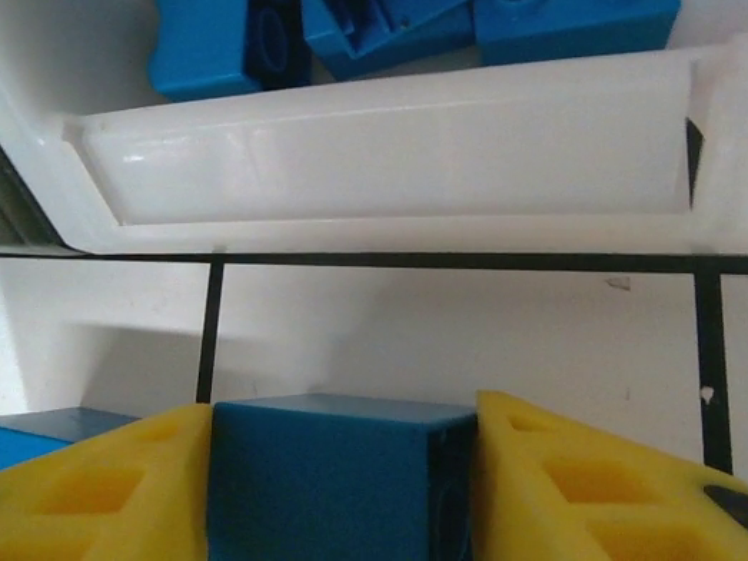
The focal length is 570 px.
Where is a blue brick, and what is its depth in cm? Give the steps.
Location: (318, 475)
Edge pixels: (209, 477), (468, 477)
Span in pixels = 468 - 209 = 259 px
Actual span ≈ 4.0 cm
Depth = focal length * actual span / span in pixels = 570 * 4.0 / 259 = 8.8 cm
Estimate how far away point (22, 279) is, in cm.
15.9
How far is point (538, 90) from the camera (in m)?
0.070
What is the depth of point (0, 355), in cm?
15.6
